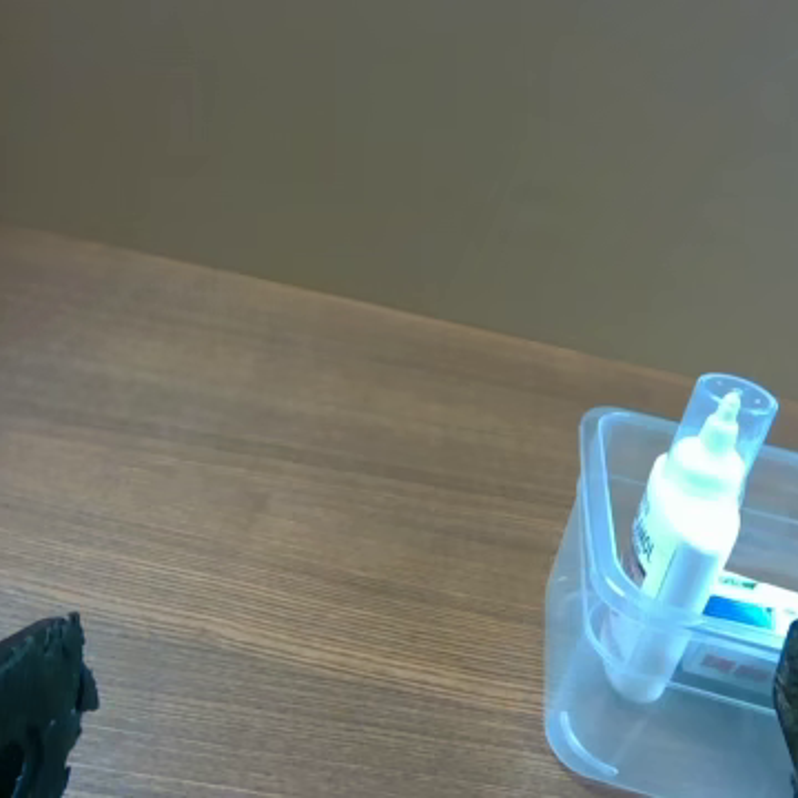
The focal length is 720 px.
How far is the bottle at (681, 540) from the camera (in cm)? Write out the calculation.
Actual span ≈ 12.0 cm
Edges: (631, 700), (734, 377)
Span in the image = √((734 - 631)² + (700 - 377)²) = 339 px
Depth = focal length · actual span / span in the image = 720 · 12.0 / 339 = 25.5 cm
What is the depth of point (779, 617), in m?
0.329
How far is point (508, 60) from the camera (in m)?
0.511
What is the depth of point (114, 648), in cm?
28.1
